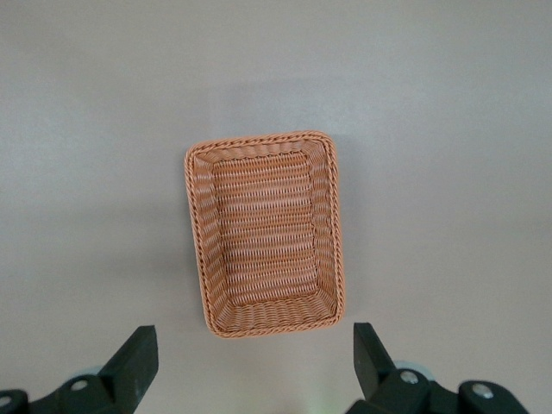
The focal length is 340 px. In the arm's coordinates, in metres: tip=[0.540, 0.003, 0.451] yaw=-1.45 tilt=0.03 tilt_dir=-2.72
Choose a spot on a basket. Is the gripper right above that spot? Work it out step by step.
Basket: at (263, 200)
Going straight down, the gripper lands at: (267, 204)
Error right in the picture ≈ -0.007 m
Error up in the picture ≈ 0.008 m
Picture right, in the arm's axes = (cos(yaw), sin(yaw)) = (cos(-1.45), sin(-1.45)) = (0.121, -0.993)
Picture up, in the arm's axes = (-sin(yaw), cos(yaw)) = (0.993, 0.121)
Move = error right × picture right + error up × picture up = -0.007 × (0.121, -0.993) + 0.008 × (0.993, 0.121) = (0.007, 0.008) m
New position = tip + move = (0.540, 0.003) + (0.007, 0.008) = (0.547, 0.011) m
Distance to move = √(0.007² + 0.008²) = 0.011 m
Lined up (within 0.02 m)? 0.011 < 0.02, so yes
